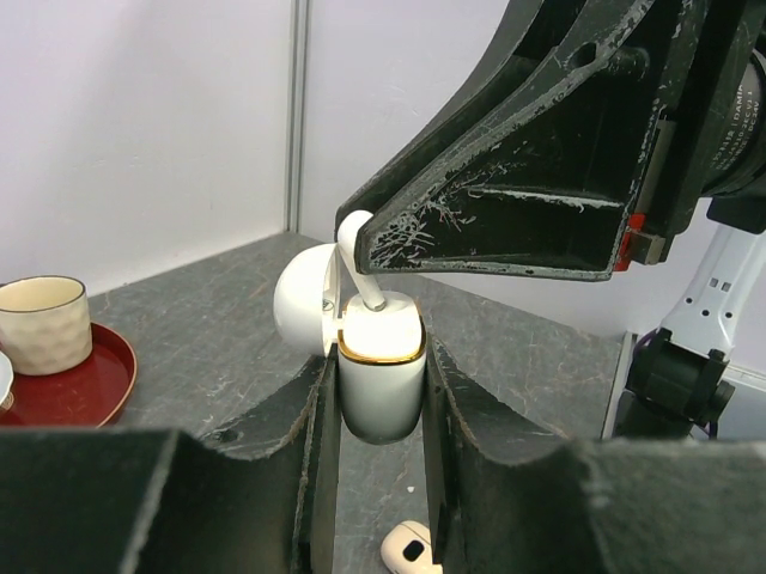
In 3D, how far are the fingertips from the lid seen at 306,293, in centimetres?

about 3.2 cm

